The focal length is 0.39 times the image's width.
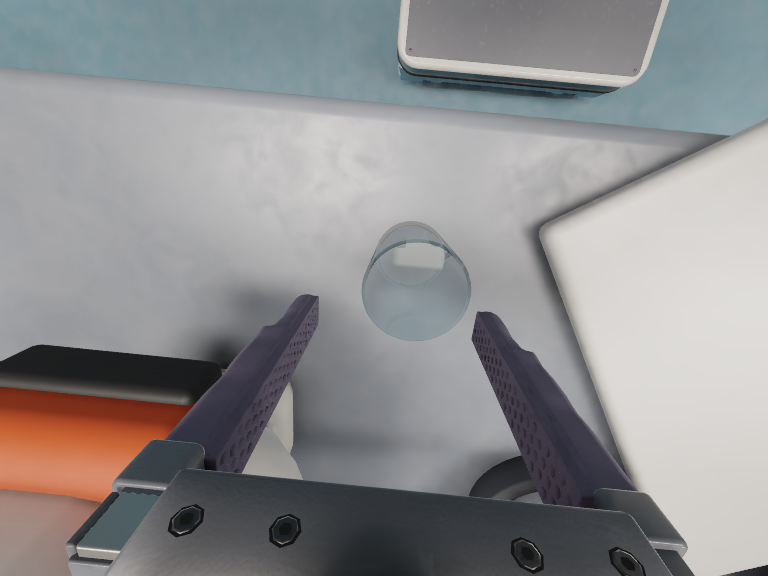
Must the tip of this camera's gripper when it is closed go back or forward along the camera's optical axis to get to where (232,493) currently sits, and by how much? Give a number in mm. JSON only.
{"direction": "back", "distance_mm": 114}

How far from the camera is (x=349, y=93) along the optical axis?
93.6cm

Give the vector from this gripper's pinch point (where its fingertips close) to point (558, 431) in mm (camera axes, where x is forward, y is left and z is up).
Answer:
(-80, -41, -24)

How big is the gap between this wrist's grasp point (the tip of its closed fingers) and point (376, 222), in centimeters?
12.4

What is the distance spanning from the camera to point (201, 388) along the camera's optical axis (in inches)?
5.88

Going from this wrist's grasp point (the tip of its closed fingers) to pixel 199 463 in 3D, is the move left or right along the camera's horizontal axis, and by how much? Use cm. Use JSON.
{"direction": "left", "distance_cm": 4.7}

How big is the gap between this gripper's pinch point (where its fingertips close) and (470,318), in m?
0.149

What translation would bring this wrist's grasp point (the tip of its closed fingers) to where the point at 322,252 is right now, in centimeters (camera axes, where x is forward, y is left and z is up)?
(11.2, 6.0, 4.7)

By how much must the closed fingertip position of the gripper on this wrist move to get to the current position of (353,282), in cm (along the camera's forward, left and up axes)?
(12.1, 3.4, 2.1)

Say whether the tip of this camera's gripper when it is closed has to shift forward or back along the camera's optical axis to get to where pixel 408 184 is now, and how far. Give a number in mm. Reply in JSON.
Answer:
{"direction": "forward", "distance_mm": 90}

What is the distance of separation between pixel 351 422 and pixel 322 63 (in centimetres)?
98.0

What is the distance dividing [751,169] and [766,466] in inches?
11.58

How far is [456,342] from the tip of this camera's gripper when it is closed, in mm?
156

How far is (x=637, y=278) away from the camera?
0.822 ft

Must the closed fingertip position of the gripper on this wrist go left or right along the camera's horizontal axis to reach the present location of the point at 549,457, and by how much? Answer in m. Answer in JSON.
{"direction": "right", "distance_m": 0.037}

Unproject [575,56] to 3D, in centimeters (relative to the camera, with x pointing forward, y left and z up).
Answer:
(70.0, -41.9, 50.7)

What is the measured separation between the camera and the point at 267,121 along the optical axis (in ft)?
0.806

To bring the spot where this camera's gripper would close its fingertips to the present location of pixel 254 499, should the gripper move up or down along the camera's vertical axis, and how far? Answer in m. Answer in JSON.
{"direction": "down", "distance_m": 0.019}

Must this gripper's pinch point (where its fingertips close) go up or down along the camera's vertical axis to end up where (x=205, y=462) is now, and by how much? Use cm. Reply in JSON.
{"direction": "down", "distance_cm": 2.3}

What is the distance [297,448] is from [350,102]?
0.350m
